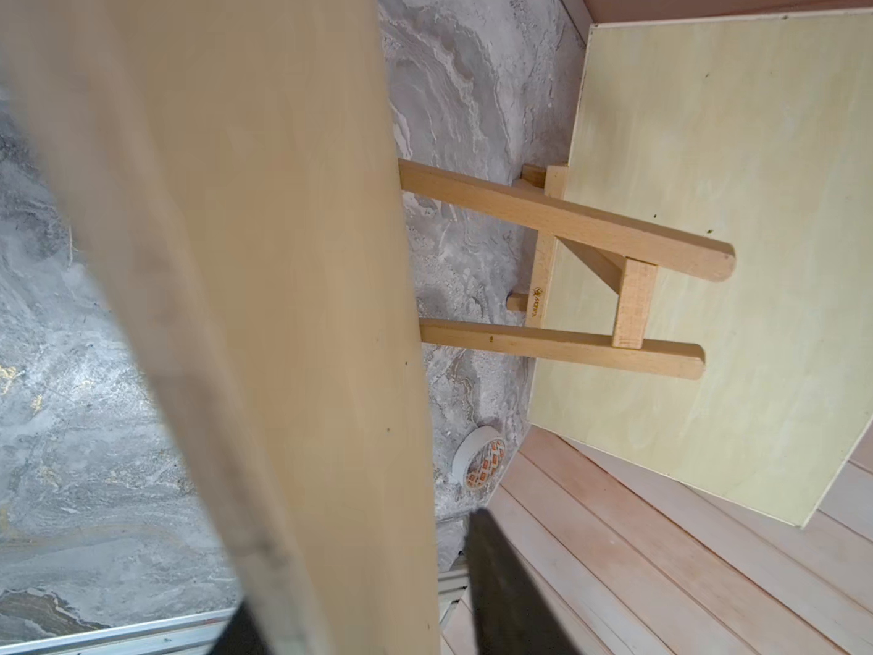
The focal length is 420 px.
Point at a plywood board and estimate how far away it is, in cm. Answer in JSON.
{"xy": [801, 138], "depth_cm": 31.9}
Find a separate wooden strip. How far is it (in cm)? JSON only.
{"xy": [578, 228], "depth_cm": 21.9}
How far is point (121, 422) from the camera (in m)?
0.32
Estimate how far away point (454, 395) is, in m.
0.55
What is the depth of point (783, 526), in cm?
52.1
